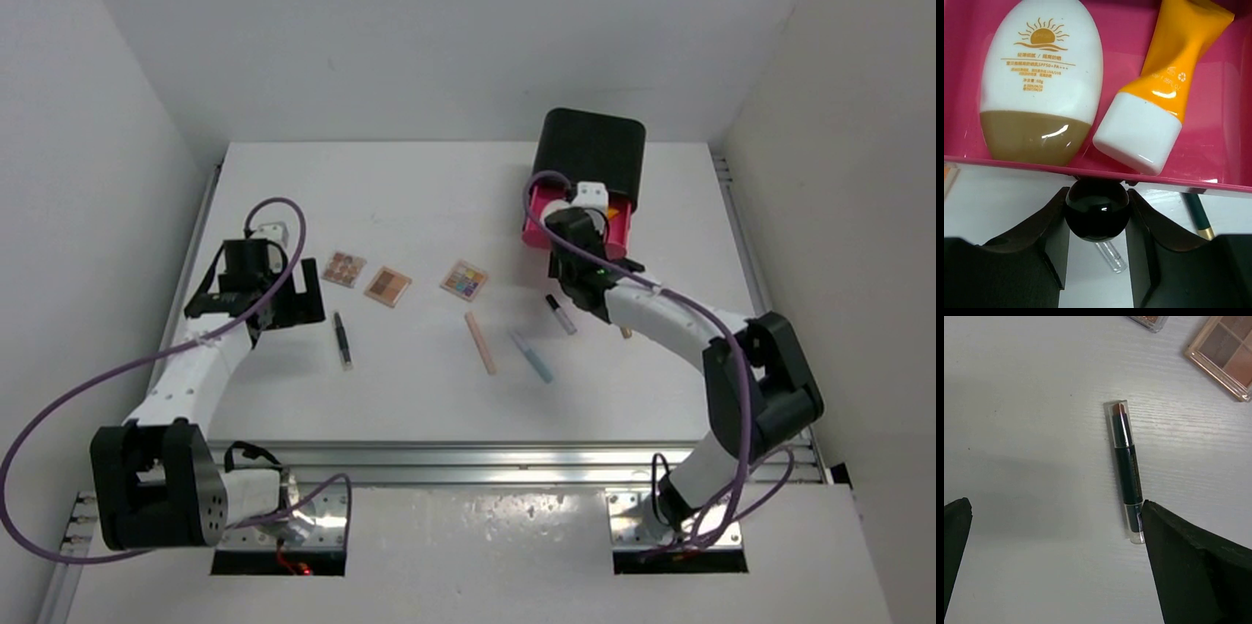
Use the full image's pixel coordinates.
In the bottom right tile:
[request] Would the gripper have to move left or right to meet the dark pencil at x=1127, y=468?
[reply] right
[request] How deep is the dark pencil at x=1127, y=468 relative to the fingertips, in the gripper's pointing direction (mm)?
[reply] approximately 74mm
